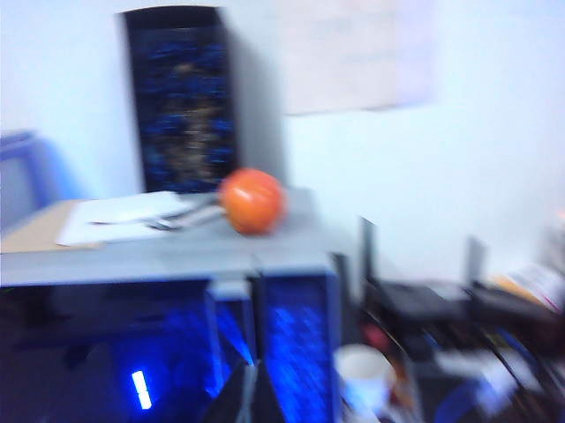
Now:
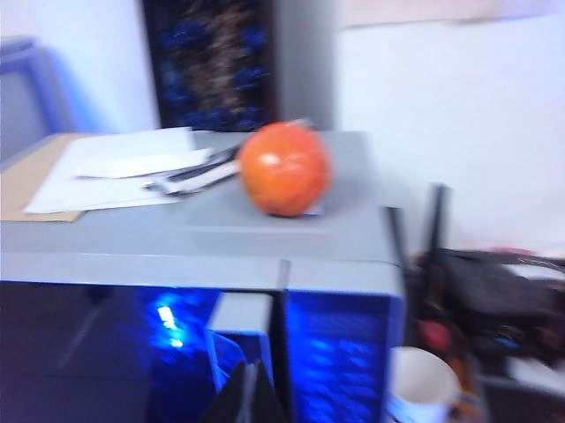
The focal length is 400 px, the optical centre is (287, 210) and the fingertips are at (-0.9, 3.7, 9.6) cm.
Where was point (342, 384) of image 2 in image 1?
[300, 344]
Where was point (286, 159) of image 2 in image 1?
[253, 193]
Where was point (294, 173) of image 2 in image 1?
[259, 201]
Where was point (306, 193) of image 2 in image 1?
[269, 215]
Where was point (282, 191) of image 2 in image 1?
[252, 214]
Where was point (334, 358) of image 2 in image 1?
[294, 324]
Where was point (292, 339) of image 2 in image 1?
[266, 310]
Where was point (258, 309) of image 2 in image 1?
[242, 286]
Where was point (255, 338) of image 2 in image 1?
[242, 303]
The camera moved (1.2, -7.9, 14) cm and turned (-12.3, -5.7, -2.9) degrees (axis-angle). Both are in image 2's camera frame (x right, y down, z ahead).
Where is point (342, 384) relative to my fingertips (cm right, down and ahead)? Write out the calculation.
Same point in image 1: (300, 344)
Lens distortion: small
With the camera's turn undone = (300, 344) rotated by (12.3, 5.7, 2.9) degrees = (334, 256)
Parallax in y = 256 - 384 = -128 px
Pixels from centre = 256 - 210 = 46 px
Depth = (focal length * move down - pixels from centre * move ahead) / parallax = (400 * (-7.9) - 46 * 14) / (-128) = (-3160 - 644) / (-128) = -3804 / (-128) = 29.7 cm
Right of the camera = (x - centre x) * depth / focal length = (342 - 287) * 29.7 / 400 = 4.1 cm
Down from the camera = (y - centre y) * depth / focal length = (384 - 210) * 29.7 / 400 = 12.9 cm
Offset = (right, down, depth) - fingertips = (4.1, 12.9, 29.7) - (-0.9, 3.7, 9.6) = (5.0, 9.2, 20.1) cm
Between the fingers? no
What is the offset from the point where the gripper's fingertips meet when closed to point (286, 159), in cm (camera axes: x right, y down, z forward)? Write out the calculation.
Same point in image 1: (253, 193)
Lens distortion: small
With the camera's turn undone = (253, 193) rotated by (12.3, 5.7, 2.9) degrees = (296, 104)
Parallax in y = 104 - 159 = -55 px
Pixels from centre = 104 - 210 = -106 px
Depth = (focal length * move down - pixels from centre * move ahead) / parallax = (400 * (-7.9) - (-106) * 14) / (-55) = (-3160 - (-1484)) / (-55) = -1676 / (-55) = 30.5 cm
Right of the camera = (x - centre x) * depth / focal length = (286 - 287) * 30.5 / 400 = -0.1 cm
Down from the camera = (y - centre y) * depth / focal length = (159 - 210) * 30.5 / 400 = -3.9 cm
Offset = (right, down, depth) - fingertips = (-0.1, -3.9, 30.5) - (-0.9, 3.7, 9.6) = (0.8, -7.6, 20.9) cm
Between the fingers? no
